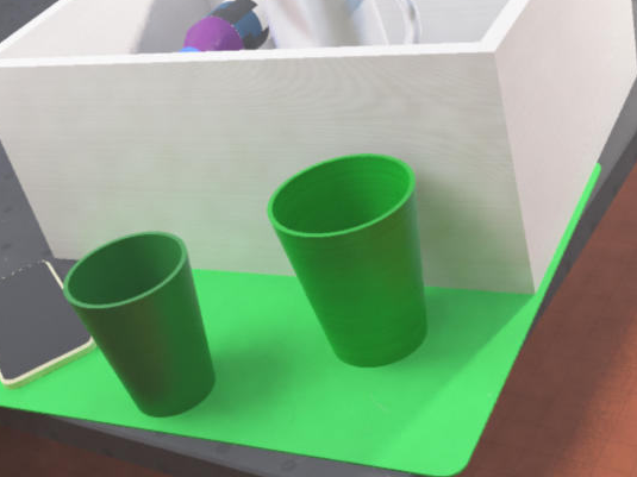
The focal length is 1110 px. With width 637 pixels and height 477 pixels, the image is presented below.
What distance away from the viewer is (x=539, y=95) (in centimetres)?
68.7

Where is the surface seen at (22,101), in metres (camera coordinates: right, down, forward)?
(-0.213, -0.098, 0.800)

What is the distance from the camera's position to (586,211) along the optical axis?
772 millimetres

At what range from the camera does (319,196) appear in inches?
27.16

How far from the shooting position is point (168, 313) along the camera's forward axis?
2.116 ft

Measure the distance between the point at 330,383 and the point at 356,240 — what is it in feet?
0.356

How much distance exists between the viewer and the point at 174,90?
73.0 cm

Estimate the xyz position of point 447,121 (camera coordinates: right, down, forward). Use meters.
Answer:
(0.076, -0.069, 0.652)

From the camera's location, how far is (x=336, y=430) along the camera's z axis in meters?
0.641

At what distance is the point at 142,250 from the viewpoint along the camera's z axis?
2.278 feet

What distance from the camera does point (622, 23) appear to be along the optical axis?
85.6 cm

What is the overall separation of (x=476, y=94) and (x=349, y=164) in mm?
96

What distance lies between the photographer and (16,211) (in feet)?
3.229

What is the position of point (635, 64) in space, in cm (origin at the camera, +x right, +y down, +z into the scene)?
(25.8, -14.2, 90.1)
